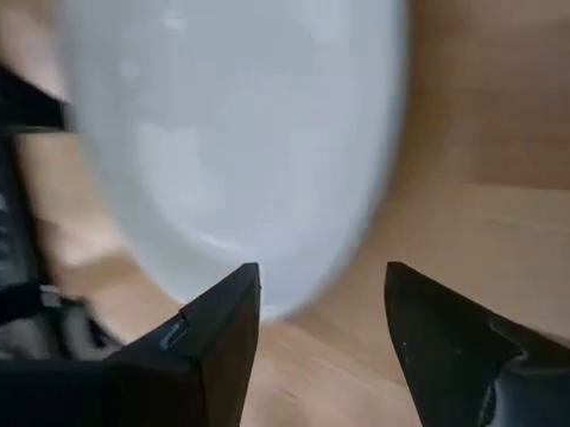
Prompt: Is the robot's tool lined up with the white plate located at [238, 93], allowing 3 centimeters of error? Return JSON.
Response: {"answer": false}

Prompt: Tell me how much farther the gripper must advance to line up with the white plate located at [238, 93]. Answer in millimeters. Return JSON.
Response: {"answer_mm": 93}

